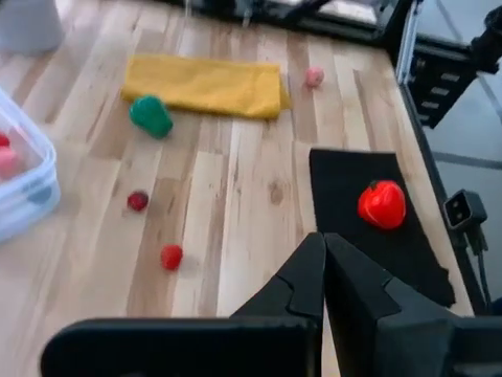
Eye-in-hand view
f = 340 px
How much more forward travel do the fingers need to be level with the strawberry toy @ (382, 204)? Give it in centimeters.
I'd say 29.7 centimeters.
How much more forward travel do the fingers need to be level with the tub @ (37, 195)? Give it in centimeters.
I'd say 20.2 centimeters.
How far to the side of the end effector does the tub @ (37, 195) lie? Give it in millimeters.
I'd say 260 millimeters to the left.
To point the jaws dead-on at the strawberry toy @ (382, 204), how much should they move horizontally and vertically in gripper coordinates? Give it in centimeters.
It's 9.4 centimeters to the right and 10.5 centimeters down.
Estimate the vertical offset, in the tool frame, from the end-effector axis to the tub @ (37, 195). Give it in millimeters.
The up/down move of the end effector in its own frame that lines it up with the tub @ (37, 195) is 57 millimeters down.
